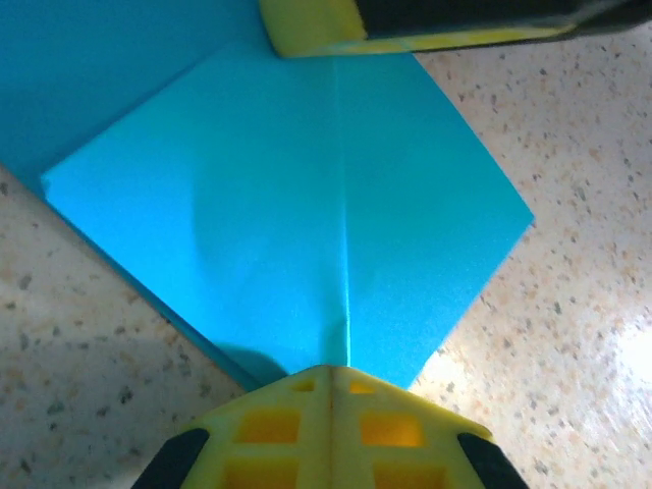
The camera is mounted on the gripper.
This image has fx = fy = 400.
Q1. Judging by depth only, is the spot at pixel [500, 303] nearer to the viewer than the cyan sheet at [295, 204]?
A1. No

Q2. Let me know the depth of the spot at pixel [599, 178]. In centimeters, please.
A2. 14.0 centimeters

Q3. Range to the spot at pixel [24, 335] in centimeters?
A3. 7.8 centimeters

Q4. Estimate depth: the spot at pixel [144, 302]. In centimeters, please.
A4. 8.6 centimeters

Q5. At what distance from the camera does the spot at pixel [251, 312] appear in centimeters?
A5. 9.1 centimeters

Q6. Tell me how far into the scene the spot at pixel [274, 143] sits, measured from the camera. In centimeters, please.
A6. 9.8 centimeters

